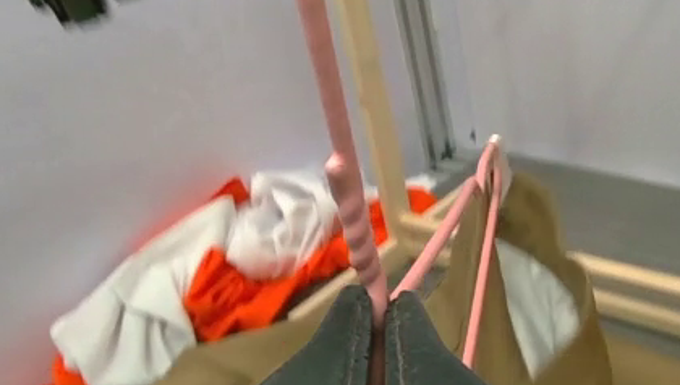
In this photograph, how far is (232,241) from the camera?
0.632 meters

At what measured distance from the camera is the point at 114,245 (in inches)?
25.22

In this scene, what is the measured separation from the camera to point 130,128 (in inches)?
24.80

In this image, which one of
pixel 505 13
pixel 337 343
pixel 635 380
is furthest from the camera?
pixel 505 13

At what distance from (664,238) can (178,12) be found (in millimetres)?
463

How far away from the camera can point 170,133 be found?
0.654 metres

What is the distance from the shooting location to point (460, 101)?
2.703 ft

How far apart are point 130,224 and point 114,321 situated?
0.098 m

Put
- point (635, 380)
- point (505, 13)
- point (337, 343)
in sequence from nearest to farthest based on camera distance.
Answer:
point (337, 343), point (635, 380), point (505, 13)

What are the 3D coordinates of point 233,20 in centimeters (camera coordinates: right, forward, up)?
(-9.7, 67.1, 16.1)

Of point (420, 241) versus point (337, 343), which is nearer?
point (337, 343)

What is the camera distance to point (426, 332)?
0.115 m

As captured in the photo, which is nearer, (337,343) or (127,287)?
(337,343)

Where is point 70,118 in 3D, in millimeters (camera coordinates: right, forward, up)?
(-220, 595, 60)

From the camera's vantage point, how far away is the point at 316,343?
4.33 inches

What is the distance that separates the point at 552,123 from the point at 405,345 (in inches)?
26.26

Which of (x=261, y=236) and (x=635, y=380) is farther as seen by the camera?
(x=261, y=236)

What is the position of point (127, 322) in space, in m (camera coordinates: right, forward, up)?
(-0.173, 0.584, -0.108)

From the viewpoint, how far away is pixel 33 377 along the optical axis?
616mm

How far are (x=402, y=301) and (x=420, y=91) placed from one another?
72.1cm

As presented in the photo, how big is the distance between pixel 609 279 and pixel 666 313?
0.144 ft

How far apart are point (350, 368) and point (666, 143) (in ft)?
2.047

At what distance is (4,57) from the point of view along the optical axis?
555 millimetres
